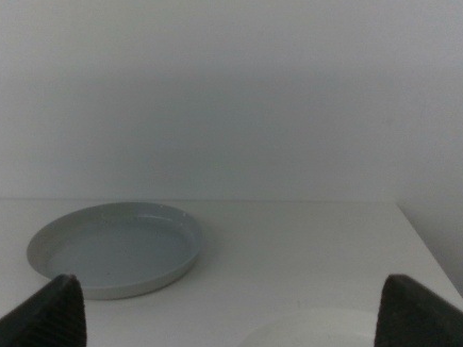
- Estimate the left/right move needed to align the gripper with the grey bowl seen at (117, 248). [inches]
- It comes to 4.2in to the left.
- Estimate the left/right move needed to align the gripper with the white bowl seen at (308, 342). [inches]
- It comes to 3.1in to the right.
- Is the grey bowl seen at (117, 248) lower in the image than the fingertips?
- No.
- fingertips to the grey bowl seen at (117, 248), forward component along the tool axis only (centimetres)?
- Estimated 38.8cm.
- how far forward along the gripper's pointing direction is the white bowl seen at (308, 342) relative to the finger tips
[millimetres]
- Roughly 228mm.
